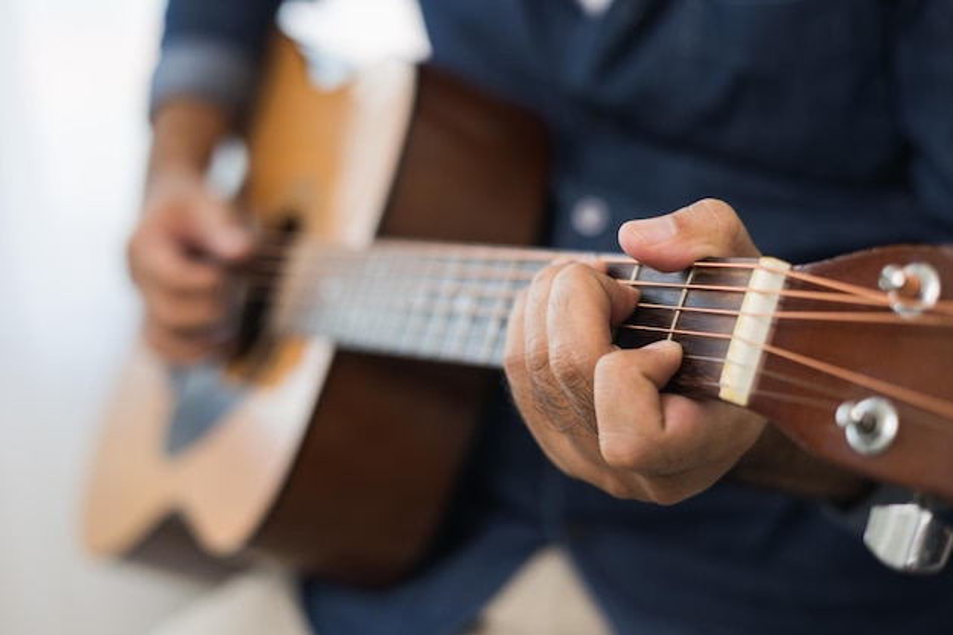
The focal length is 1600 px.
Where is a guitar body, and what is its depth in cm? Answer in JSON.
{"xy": [314, 399], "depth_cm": 101.5}
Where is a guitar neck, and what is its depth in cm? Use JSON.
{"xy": [489, 291], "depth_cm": 83.1}
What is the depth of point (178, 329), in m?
1.14
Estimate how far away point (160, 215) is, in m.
1.14
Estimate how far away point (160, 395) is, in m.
1.24
